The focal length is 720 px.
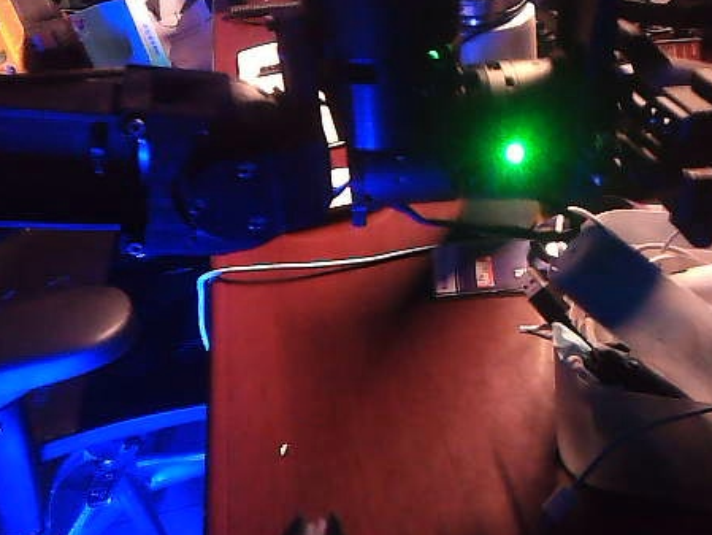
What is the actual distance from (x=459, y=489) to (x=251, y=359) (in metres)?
0.186

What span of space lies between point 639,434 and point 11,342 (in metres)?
0.561

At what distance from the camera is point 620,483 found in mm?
388

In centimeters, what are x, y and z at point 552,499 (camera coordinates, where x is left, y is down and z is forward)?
(-10.9, 12.8, 39.9)

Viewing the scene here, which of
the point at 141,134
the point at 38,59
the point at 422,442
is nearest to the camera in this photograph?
the point at 141,134

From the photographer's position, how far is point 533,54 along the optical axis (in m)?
0.499

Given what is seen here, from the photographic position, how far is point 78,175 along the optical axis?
26.5 cm

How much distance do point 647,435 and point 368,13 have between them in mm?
246

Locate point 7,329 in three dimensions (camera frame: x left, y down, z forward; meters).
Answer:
(0.327, 0.058, 0.696)

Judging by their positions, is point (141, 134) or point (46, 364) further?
point (46, 364)

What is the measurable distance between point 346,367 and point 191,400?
41.1 cm

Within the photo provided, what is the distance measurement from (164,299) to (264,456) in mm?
671

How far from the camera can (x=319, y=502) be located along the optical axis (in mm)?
427

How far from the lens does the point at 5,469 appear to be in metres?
0.748

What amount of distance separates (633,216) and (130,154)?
31.4cm

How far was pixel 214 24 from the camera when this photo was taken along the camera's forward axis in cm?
109.3

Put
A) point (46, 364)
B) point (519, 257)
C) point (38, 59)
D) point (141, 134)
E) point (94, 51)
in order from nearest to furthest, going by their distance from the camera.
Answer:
point (141, 134) < point (519, 257) < point (46, 364) < point (94, 51) < point (38, 59)

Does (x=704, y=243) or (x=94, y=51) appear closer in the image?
(x=704, y=243)

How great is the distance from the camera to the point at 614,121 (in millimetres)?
278

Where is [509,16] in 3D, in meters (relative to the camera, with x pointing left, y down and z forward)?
(-0.103, -0.167, 0.474)

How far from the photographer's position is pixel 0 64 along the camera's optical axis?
1262 mm

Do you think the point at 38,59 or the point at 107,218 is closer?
the point at 107,218

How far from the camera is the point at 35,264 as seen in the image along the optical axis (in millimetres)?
1094
